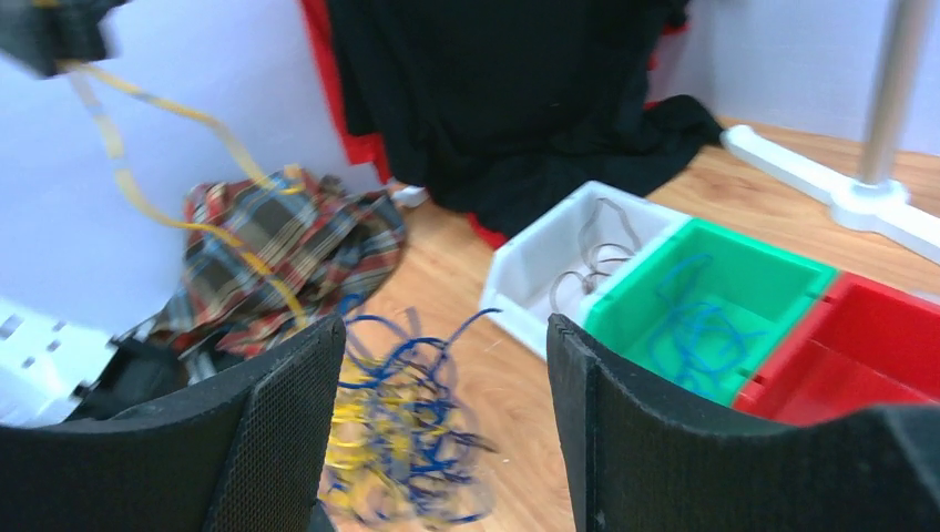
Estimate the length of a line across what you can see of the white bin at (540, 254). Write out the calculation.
True span ~ 18.7 cm
Edges: (500, 325), (633, 195)
Span in pixels = sqrt((633 - 500)**2 + (325 - 195)**2) = 186 px
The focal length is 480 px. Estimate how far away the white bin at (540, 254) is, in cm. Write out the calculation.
Distance from the camera = focal length * true span / span in pixels = 480 * 18.7 / 186 = 48.3 cm
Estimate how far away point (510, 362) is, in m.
0.468
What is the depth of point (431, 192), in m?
0.671
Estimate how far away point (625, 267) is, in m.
0.411
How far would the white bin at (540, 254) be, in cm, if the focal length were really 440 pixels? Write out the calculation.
Distance from the camera = focal length * true span / span in pixels = 440 * 18.7 / 186 = 44.2 cm
